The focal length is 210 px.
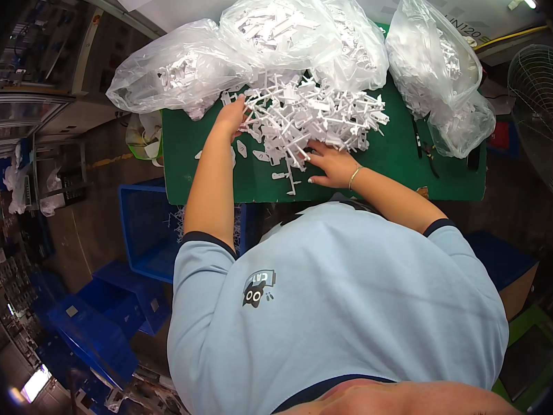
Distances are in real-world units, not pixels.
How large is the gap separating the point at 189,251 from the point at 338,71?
16.92 inches

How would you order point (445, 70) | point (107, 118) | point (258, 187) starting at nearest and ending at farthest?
point (445, 70) < point (258, 187) < point (107, 118)

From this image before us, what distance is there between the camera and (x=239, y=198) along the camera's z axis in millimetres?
633

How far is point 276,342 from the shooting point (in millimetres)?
186

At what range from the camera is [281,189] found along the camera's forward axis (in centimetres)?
60.0

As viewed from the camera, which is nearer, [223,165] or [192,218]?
[192,218]

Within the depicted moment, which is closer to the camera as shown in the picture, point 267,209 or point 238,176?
point 238,176

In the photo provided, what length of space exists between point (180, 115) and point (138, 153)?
31.6 cm

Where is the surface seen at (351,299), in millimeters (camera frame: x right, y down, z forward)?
(76, 95, 193)

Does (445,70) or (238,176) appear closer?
(445,70)

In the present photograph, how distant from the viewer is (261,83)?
47.7 centimetres

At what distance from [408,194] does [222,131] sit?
389 millimetres

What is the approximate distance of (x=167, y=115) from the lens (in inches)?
22.94

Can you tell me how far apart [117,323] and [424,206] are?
2.01 meters

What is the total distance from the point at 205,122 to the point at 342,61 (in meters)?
0.42

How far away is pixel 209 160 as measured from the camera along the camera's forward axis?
38.5 cm

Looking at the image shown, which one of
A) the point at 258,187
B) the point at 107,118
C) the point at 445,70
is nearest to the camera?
the point at 445,70

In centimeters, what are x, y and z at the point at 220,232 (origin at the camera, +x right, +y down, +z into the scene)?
(-9.7, 4.4, 36.0)

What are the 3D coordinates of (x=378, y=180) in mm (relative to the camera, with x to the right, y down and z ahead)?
(212, -56, 407)

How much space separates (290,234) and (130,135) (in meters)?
0.84

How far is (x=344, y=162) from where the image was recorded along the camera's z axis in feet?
1.52

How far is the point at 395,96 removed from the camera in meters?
0.49

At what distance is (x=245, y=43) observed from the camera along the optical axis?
1.154ft
